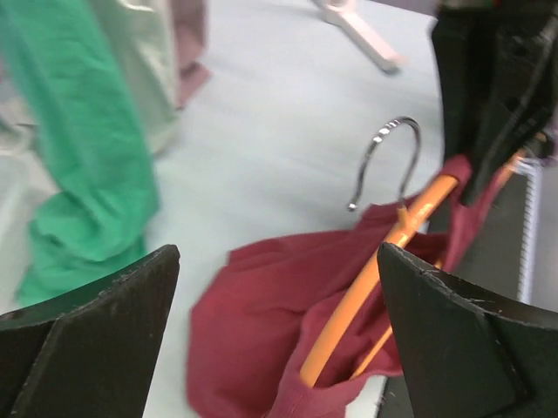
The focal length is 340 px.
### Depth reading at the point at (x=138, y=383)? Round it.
11 centimetres

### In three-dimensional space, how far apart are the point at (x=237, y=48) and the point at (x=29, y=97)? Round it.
39 centimetres

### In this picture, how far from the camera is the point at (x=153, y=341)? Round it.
12 centimetres

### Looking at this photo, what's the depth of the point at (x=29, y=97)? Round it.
29 centimetres

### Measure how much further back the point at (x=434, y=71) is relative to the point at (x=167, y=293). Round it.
45 centimetres

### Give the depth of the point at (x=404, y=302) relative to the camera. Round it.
12 centimetres

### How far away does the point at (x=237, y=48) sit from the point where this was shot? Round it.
60 centimetres

